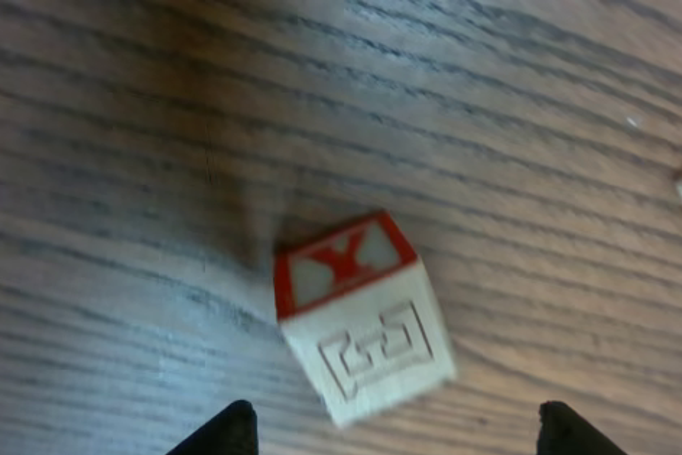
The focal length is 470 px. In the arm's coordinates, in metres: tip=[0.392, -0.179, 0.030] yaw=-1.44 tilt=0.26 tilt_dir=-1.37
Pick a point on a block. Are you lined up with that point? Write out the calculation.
Block: pixel (359, 312)
Going straight down, the gripper lands at: (381, 411)
Error right in the picture ≈ -0.004 m
Error up in the picture ≈ 0.025 m
Picture right, in the arm's axes = (cos(yaw), sin(yaw)) = (cos(-1.44), sin(-1.44)) = (0.130, -0.991)
Picture up, in the arm's axes = (-sin(yaw), cos(yaw)) = (0.991, 0.130)
Move = error right × picture right + error up × picture up = -0.004 × (0.130, -0.991) + 0.025 × (0.991, 0.130) = (0.024, 0.007) m
Target = tip + move = (0.392, -0.179) + (0.024, 0.007) = (0.416, -0.172) m
Length of the move = √(0.024² + 0.007²) = 0.025 m
Lined up (within 0.02 m)? 0.025 ≥ 0.02, so no
